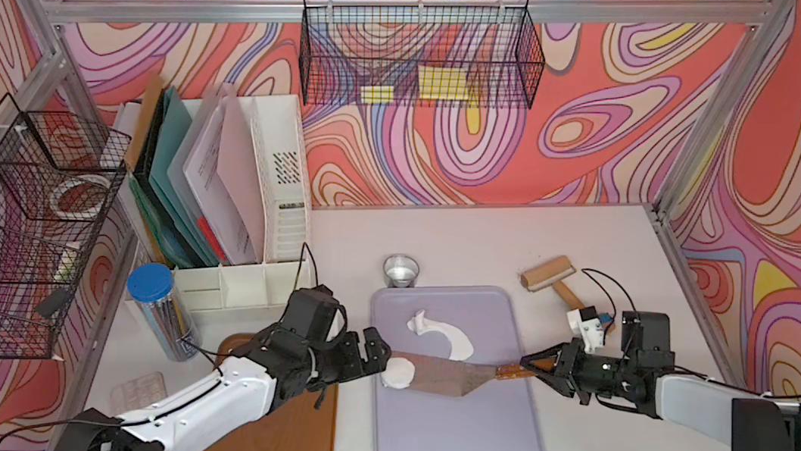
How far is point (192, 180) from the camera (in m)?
0.885
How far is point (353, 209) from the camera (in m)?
1.260
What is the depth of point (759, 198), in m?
0.957
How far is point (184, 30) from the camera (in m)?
0.957
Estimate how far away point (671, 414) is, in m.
0.658
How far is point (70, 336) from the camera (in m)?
1.023
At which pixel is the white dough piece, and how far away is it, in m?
(460, 349), 1.000 m
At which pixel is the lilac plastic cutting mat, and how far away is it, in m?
(483, 438), 0.894 m
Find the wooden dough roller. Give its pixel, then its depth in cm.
(550, 274), 109.7 cm
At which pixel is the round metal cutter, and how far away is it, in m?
(400, 269), 1.114 m
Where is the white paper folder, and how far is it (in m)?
(221, 173), 0.859 m
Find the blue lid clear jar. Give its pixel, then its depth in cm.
(167, 316), 89.3 cm
